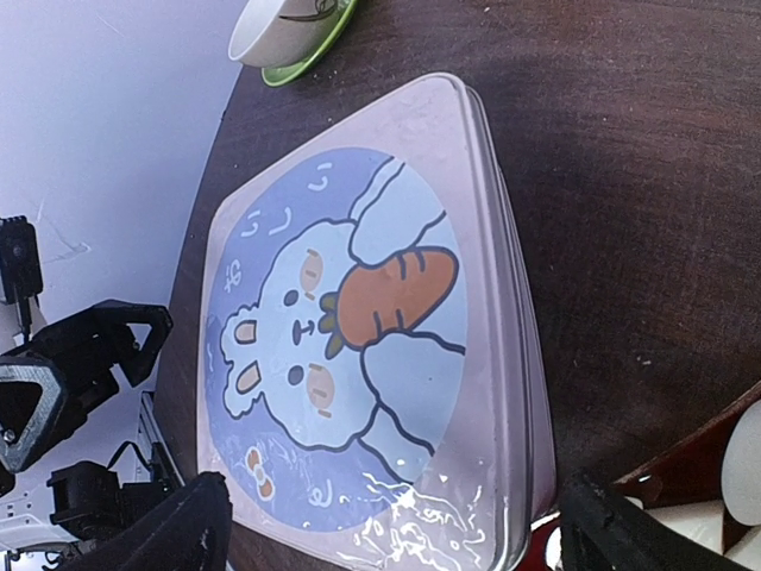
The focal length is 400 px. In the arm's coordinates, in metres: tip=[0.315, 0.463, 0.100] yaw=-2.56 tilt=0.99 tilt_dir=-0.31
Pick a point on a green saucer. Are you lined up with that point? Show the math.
Green saucer: at (276, 76)
Going straight down, the gripper lands at: (438, 486)
Gap right in the image ≈ -0.188 m
Gap up in the image ≈ 0.311 m
Image right, in the arm's axes = (cos(yaw), sin(yaw)) = (cos(-2.56), sin(-2.56)) = (-0.836, -0.549)
Image up, in the arm's axes = (-sin(yaw), cos(yaw)) = (0.549, -0.836)
Move = gap right × image right + gap up × image up = -0.188 × (-0.836, -0.549) + 0.311 × (0.549, -0.836) = (0.328, -0.157) m
New position = tip + move = (0.315, 0.463) + (0.328, -0.157) = (0.643, 0.306) m
Length of the move = √(0.328² + (-0.157)²) = 0.364 m
Lined up (within 0.02 m)? 0.364 ≥ 0.02, so no
